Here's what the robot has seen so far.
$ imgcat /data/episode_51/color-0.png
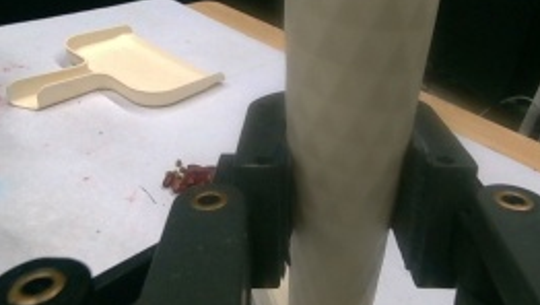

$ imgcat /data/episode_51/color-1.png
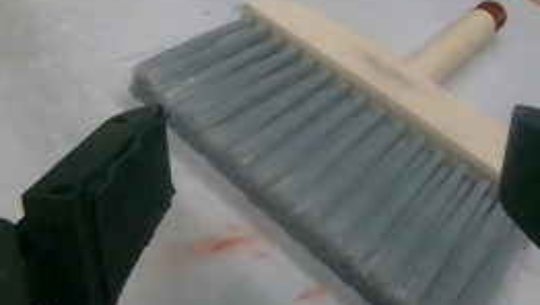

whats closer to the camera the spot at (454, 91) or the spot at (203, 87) Pretty sure it's the spot at (203, 87).
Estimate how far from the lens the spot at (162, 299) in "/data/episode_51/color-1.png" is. Close to 131mm.
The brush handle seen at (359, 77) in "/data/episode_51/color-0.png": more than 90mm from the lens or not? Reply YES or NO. NO
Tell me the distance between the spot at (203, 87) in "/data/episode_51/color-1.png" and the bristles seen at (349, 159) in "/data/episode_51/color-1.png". About 62mm.
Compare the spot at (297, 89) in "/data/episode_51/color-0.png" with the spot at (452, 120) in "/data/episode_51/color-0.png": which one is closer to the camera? Going with the spot at (297, 89) in "/data/episode_51/color-0.png".
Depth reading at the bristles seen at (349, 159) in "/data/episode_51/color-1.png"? Roughly 164mm from the viewpoint.
